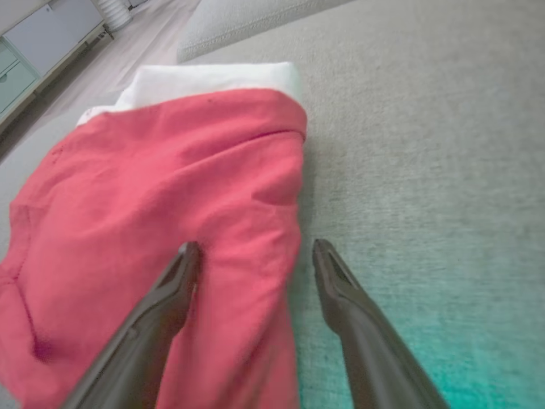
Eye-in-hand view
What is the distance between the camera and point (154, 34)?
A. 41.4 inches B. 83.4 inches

B. 83.4 inches

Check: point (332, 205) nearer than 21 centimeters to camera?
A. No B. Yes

B. Yes

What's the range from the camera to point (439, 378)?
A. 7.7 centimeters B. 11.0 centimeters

A. 7.7 centimeters

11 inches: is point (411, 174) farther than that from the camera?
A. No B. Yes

A. No

